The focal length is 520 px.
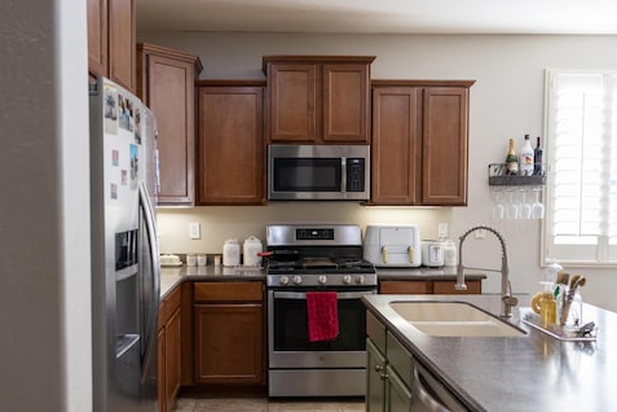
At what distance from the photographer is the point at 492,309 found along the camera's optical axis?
237 cm

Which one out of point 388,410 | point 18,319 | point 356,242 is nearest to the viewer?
point 18,319

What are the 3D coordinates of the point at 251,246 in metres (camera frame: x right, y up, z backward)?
(-0.44, -0.31, -3.97)

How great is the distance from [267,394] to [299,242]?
3.73 ft

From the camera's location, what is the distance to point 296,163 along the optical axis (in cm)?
382

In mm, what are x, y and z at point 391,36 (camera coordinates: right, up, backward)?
(650, 1336, -4269)

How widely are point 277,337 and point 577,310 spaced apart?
1988mm

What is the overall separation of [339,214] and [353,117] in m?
0.79

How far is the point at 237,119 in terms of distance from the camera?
3842mm

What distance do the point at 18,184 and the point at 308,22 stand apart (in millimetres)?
3260

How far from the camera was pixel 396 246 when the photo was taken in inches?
156

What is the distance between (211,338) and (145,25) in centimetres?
239

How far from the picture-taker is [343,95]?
12.6 ft

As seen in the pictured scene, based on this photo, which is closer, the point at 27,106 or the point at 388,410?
the point at 27,106

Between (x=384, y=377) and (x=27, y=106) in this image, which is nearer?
(x=27, y=106)

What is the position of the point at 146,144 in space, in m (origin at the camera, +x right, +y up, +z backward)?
(-0.63, 0.24, -2.01)

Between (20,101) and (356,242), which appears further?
(356,242)

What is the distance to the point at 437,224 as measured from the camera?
4.30 m

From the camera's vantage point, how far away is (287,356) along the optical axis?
351 cm

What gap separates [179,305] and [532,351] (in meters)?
2.24

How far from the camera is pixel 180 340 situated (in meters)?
3.42

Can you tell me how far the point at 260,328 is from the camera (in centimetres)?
354

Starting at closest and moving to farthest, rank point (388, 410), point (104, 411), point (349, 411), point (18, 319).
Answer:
point (18, 319), point (104, 411), point (388, 410), point (349, 411)
